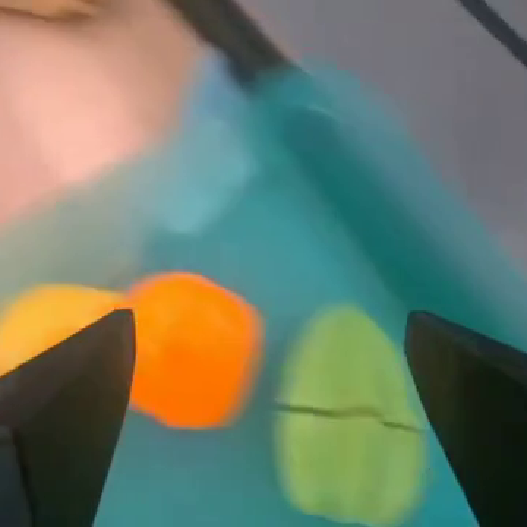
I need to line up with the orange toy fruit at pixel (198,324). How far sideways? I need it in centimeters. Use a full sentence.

For the fingers to line up with the orange toy fruit at pixel (198,324), the hand should shift 1.7 cm left.

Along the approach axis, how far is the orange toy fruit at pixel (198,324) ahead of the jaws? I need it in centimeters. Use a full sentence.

Depth-wise, along the approach, the orange toy fruit at pixel (198,324) lies in front of the fingers by 4.6 cm.

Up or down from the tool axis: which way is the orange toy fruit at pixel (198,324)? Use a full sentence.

In the tool frame, the vertical direction toward the orange toy fruit at pixel (198,324) is down.

